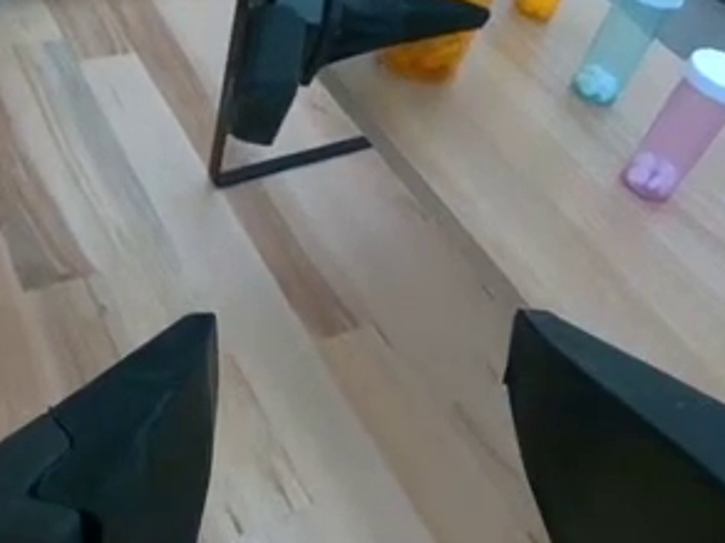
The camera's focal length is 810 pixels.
- what is distance of the spot at pixel (130,221) to the camera
Answer in cm. Leave out the unit.
= 45.9
- Depth order question: does the spot at pixel (532,256) come after the spot at pixel (65,135) going away from the camera?
= no
- Is the spot at pixel (358,430) or the spot at pixel (639,6) the nearer one?
= spot at pixel (639,6)
- Estimate the distance from the camera to the spot at pixel (440,321). Answer in cm. Leave out the unit.
= 47.2
- What distance separates the spot at pixel (400,331) from the camera? Answer in cm. Leave out the unit.
= 45.9
